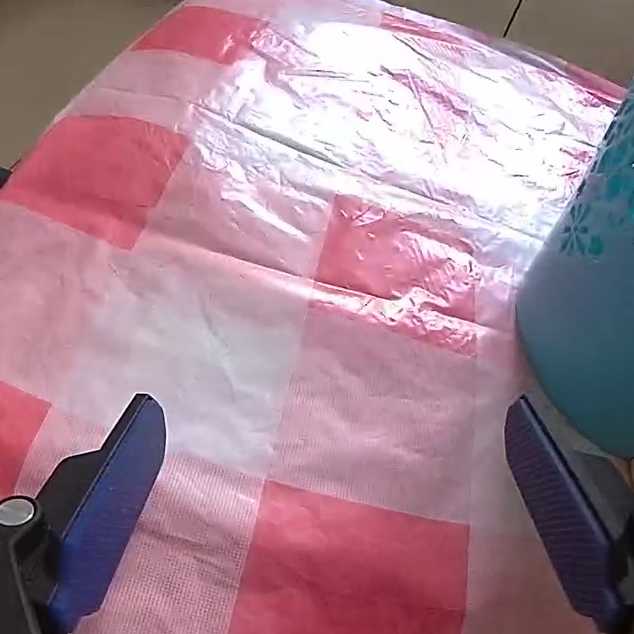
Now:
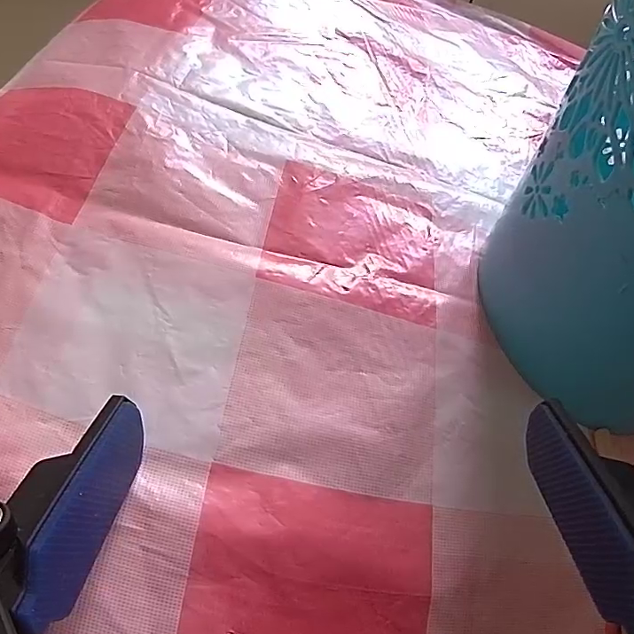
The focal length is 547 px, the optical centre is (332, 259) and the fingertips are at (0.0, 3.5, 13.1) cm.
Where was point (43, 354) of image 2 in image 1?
[102, 373]
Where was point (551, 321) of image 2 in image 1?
[584, 354]
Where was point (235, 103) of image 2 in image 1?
[286, 137]
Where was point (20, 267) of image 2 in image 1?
[80, 289]
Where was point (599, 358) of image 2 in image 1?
[630, 389]
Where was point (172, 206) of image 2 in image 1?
[227, 235]
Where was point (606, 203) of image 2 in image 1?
out of view
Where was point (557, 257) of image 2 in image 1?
[591, 293]
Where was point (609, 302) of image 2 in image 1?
out of view
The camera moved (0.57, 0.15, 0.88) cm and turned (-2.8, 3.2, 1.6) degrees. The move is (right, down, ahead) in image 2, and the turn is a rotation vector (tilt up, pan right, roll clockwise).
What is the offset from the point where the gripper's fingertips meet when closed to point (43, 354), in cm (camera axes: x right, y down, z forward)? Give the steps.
Match in image 1: (102, 373)
Lens distortion: too large to triangulate
Depth ≈ 12.2 cm
Right of the camera ≈ -7.2 cm
Down from the camera ≈ 2.4 cm
From the fingertips = (right, down, depth) - fingertips = (-7.2, 2.4, 12.2) - (0.0, 3.5, 13.1) = (-7.2, -1.1, -0.9) cm
If I closed now, would that point be between the fingertips? no
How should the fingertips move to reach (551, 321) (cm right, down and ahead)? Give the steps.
Match in image 1: (584, 354)
Lens distortion: too large to triangulate
Depth ≈ 14.9 cm
Right of the camera ≈ 6.4 cm
Down from the camera ≈ 1.8 cm
From the fingertips = (right, down, depth) - fingertips = (6.4, 1.8, 14.9) - (0.0, 3.5, 13.1) = (6.4, -1.7, 1.8) cm
If I closed now, would that point be between the fingertips? no
